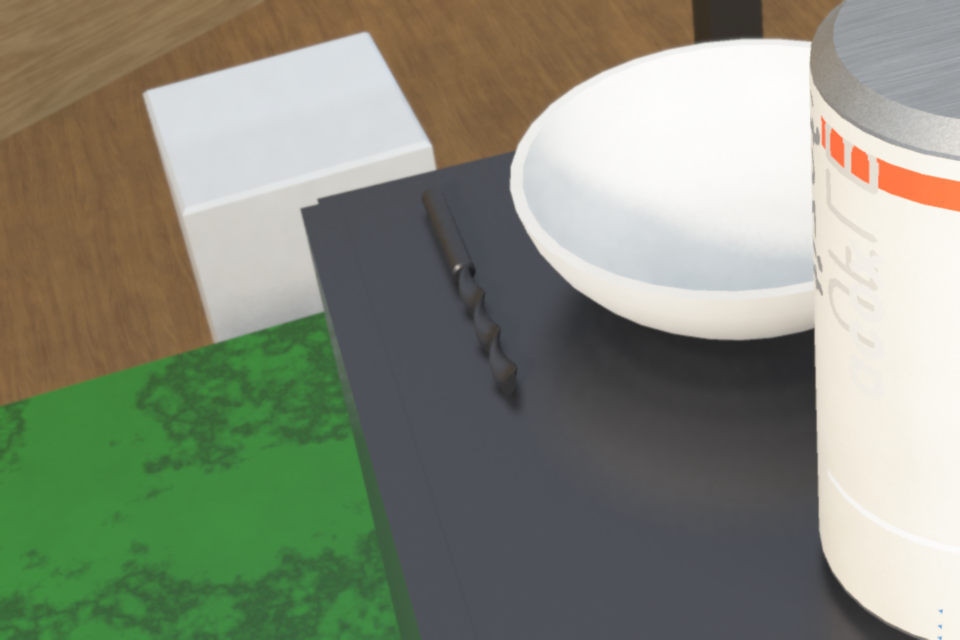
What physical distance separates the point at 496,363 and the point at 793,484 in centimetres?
7.9

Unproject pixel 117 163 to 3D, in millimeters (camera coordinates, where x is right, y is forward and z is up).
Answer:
(-548, 2763, 236)

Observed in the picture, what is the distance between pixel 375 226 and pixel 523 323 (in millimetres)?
63

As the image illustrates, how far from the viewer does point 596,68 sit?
9.173 ft

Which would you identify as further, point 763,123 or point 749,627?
point 763,123

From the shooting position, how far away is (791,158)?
48.2 cm

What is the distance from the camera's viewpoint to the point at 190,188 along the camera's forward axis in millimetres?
1431

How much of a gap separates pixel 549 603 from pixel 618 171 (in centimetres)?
14.1

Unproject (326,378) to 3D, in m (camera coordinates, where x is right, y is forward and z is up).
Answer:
(-0.079, 0.944, -0.030)

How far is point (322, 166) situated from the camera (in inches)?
56.32

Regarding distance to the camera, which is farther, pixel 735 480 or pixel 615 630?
pixel 735 480

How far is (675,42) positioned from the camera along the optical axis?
9.270 feet

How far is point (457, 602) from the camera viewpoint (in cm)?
38.5

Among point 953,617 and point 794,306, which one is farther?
point 794,306

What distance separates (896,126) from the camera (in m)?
0.290

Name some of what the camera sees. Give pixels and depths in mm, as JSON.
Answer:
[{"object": "bowl", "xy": [681, 189], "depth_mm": 483}]

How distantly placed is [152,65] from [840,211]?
9.088ft

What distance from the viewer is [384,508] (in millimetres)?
413
